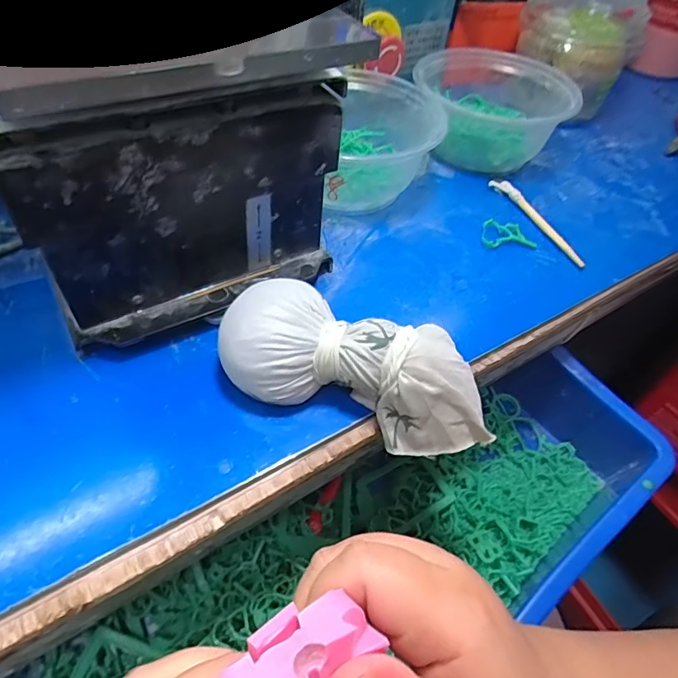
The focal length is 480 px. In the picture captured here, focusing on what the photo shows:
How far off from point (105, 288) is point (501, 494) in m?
0.316

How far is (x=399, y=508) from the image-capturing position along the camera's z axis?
1.198 feet

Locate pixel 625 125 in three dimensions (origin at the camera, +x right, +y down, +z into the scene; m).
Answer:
(0.288, -0.214, 0.482)

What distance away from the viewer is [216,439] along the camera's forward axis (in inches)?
9.46

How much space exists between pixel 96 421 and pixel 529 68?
0.449 m

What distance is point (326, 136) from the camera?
9.78 inches

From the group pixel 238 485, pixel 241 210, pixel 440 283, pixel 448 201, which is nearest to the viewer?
pixel 238 485

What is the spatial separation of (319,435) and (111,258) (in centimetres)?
13.5

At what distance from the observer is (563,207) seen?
0.392 m

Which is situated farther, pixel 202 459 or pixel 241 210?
pixel 241 210

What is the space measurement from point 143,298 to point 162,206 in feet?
0.194

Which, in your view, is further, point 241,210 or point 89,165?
point 241,210

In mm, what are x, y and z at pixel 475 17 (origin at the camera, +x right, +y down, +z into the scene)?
(134, -316, 473)

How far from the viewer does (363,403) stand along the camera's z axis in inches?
10.15

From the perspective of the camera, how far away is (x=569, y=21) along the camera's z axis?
447mm

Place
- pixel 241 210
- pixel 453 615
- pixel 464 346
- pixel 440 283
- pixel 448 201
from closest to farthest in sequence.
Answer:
pixel 453 615 → pixel 241 210 → pixel 464 346 → pixel 440 283 → pixel 448 201

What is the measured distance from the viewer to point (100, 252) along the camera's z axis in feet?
0.757

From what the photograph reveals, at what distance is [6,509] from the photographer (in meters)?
0.211

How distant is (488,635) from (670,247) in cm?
34.0

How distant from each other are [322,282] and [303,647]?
0.223 metres

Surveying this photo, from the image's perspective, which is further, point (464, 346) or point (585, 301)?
point (585, 301)

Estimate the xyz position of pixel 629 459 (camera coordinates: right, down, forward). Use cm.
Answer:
(22.0, 9.1, 36.3)

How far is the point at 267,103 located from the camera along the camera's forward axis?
0.232 meters
